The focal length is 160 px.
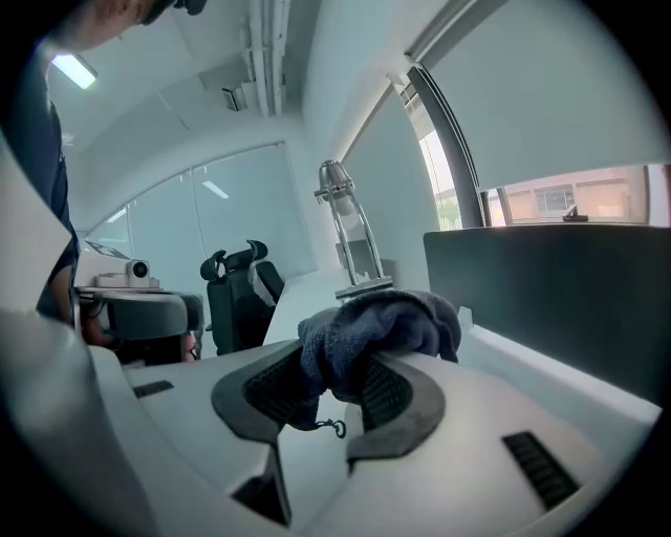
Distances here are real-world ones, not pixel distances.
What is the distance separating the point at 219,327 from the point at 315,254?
119.3 centimetres

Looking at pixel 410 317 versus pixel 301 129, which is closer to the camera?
pixel 410 317

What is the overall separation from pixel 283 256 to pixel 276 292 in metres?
0.65

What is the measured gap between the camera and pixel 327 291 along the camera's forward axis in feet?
3.21

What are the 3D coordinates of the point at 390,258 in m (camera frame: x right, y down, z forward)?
(0.350, -0.045, 0.965)

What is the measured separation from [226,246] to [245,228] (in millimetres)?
299

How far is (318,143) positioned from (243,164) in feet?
2.88

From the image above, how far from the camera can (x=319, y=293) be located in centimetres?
97.8

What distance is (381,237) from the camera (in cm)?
101.1

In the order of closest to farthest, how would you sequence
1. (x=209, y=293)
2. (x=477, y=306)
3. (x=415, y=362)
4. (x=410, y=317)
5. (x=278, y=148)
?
(x=415, y=362)
(x=410, y=317)
(x=477, y=306)
(x=209, y=293)
(x=278, y=148)

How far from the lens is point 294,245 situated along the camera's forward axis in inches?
67.32

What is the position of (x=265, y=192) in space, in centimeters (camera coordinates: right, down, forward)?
(-76.1, -80.6, 156.9)

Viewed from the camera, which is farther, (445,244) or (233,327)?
(233,327)

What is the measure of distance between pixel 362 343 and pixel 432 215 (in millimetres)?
676

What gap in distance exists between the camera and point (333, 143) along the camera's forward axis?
1.03 meters

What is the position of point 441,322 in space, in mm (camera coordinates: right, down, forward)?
(73, 39, 93)

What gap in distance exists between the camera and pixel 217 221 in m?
1.48

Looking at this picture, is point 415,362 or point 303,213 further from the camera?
point 303,213

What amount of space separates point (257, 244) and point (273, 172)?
939 millimetres

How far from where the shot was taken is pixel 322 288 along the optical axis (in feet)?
3.49

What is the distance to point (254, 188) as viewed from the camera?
153.2cm

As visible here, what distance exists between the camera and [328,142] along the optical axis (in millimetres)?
1104

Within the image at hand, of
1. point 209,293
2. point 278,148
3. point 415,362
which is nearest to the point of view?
point 415,362
